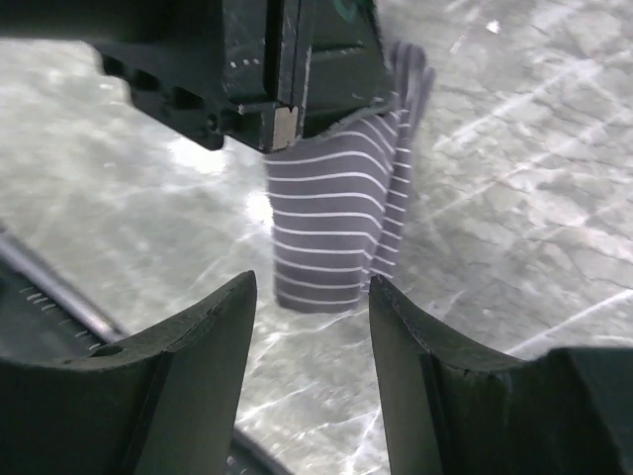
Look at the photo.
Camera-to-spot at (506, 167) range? 18.5 centimeters
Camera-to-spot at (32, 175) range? 24.1 centimeters
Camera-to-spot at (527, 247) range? 18.8 centimeters
